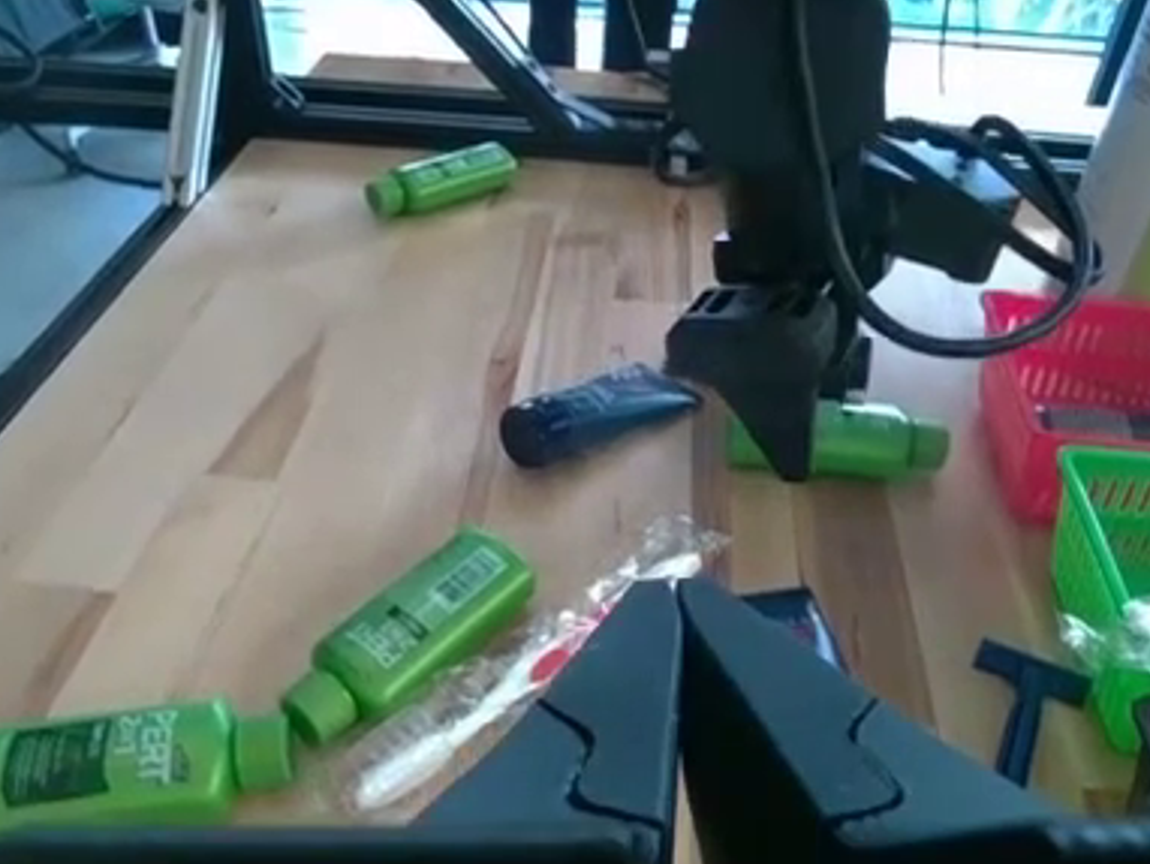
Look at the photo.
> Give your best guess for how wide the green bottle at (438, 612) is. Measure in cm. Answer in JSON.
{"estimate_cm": 3.5}
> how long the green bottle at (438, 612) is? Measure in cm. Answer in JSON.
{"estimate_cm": 9.8}
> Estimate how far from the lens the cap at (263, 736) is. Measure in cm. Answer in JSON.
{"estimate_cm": 30.3}
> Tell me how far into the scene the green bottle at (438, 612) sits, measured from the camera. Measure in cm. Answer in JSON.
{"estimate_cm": 34.1}
